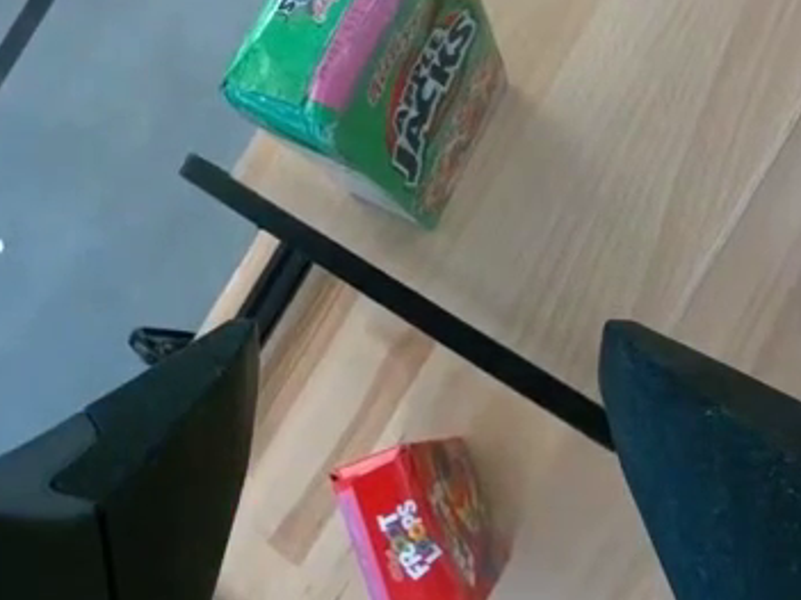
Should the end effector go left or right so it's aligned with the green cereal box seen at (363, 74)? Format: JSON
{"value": "left"}

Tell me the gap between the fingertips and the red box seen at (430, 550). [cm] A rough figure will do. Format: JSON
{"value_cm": 23}

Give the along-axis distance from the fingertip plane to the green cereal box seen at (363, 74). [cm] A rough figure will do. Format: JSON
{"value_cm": 10}

